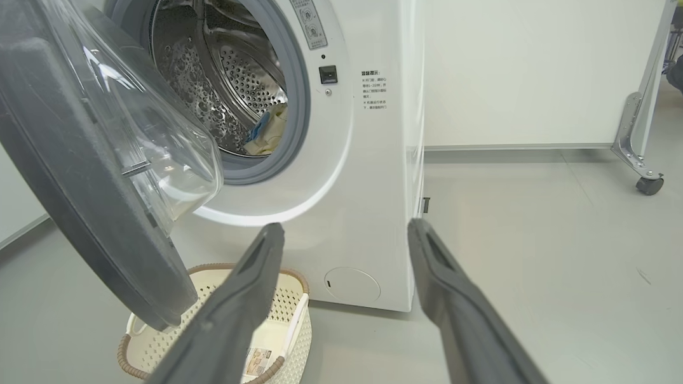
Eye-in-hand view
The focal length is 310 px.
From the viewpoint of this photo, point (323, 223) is 51.2 cm away.
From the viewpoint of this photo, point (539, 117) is 96.3 cm away.
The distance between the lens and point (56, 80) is 16.6 cm.
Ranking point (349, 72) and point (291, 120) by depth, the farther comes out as point (291, 120).
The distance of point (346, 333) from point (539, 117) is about 87.0 cm.
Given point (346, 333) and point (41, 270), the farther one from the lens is point (41, 270).
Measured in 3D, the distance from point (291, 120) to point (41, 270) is 100.3 cm.
